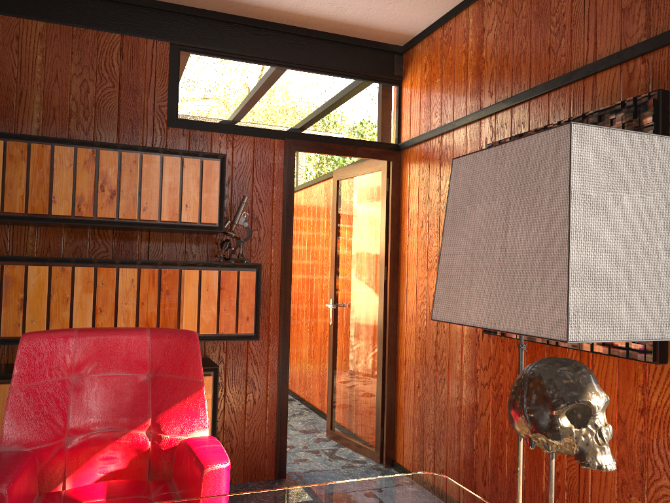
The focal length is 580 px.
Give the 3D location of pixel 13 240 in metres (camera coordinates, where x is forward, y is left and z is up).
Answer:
(2.81, 1.56, 0.06)

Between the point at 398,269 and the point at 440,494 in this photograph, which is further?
the point at 398,269

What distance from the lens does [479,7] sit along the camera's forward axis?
2.87m

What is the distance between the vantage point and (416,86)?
344cm

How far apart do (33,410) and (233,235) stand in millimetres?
1390

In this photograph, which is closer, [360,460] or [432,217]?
[432,217]

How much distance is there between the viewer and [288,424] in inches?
174

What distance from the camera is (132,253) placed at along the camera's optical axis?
301 cm

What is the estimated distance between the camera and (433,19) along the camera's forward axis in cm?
321

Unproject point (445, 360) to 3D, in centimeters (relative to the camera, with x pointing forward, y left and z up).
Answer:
(303, -58, -57)

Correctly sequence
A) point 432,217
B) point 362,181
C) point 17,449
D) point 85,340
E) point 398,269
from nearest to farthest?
point 17,449, point 85,340, point 432,217, point 398,269, point 362,181

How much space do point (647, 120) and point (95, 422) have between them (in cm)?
205

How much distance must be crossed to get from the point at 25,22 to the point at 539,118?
8.15 feet

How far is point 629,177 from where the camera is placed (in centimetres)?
76

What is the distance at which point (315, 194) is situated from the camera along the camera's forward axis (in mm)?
5063

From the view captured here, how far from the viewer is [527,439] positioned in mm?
906

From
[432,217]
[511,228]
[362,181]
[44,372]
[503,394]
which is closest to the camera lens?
[511,228]

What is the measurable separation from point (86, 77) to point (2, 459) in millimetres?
2055

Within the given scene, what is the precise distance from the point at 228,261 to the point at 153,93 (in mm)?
989

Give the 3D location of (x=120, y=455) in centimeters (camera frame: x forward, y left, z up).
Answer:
(197, 73, -69)

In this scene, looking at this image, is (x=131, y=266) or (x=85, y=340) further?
(x=131, y=266)

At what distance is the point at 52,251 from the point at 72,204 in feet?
1.22

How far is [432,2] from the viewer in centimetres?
301
